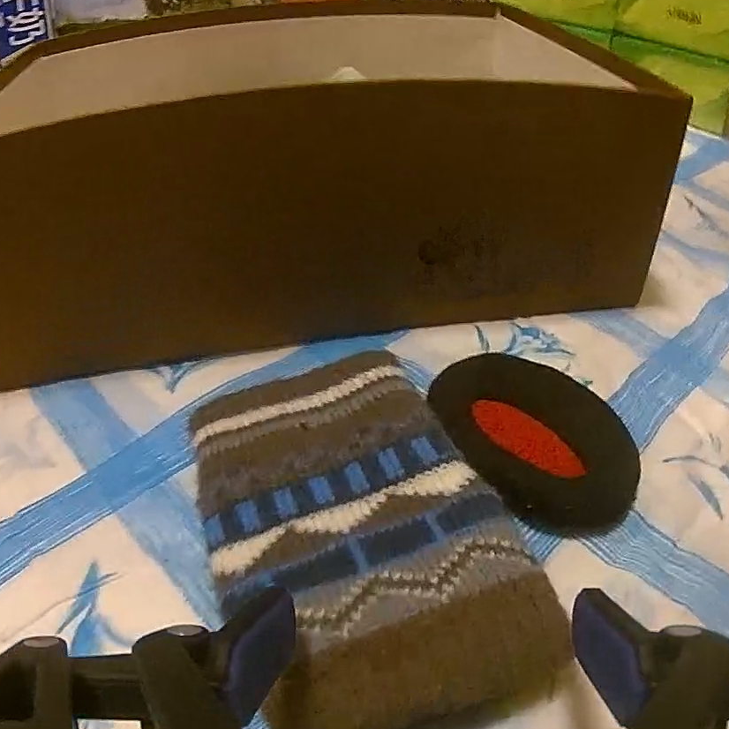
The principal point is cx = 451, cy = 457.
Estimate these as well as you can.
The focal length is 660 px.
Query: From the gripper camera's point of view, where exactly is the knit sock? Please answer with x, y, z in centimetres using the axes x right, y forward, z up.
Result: (-3.1, 20.8, -1.7)
